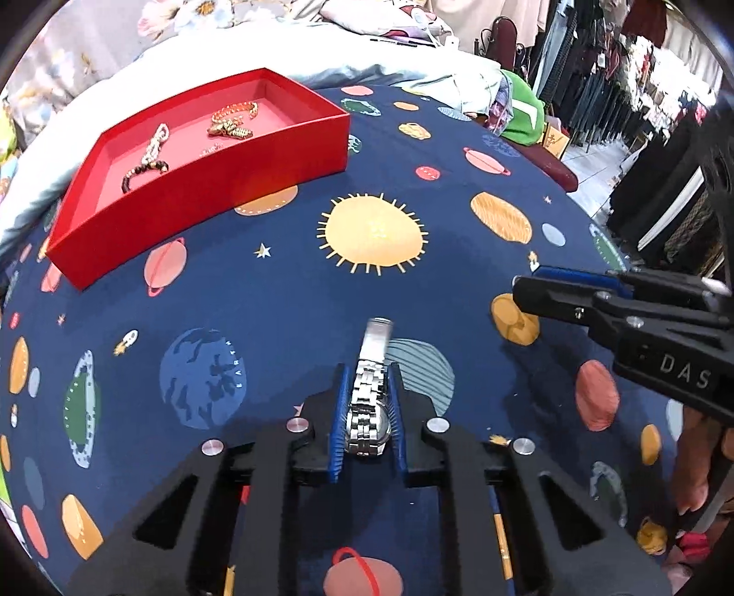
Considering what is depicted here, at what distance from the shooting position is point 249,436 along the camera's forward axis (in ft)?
0.36

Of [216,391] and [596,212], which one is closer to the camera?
[216,391]

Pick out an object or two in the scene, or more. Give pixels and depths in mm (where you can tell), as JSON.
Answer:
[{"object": "dark beaded bracelet", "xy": [137, 170]}, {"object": "sun", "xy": [374, 233], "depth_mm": 175}, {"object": "gold chain bracelet", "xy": [232, 121]}, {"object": "open red box", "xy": [257, 169], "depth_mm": 165}, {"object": "silver metal-link watch", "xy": [369, 399], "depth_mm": 109}, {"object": "pale beaded strand", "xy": [156, 141]}]

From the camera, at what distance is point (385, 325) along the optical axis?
0.454ft

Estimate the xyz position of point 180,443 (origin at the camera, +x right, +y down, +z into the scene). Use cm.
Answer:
(-9.1, 7.1, 10.2)

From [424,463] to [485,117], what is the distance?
72.8cm

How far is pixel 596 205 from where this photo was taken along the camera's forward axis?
1.76 metres

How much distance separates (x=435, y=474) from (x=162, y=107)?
42.9cm

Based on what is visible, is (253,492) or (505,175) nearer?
(253,492)

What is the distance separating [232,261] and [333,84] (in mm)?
374

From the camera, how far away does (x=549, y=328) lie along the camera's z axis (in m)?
0.15

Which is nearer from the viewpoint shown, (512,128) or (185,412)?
(185,412)

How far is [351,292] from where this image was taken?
0.500ft

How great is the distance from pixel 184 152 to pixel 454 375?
31.7 centimetres

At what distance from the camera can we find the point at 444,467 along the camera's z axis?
0.207 feet

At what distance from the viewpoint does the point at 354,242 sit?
6.68 inches

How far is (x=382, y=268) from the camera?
16.2 cm

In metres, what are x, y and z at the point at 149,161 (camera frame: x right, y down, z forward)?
(-0.237, -0.149, 0.211)
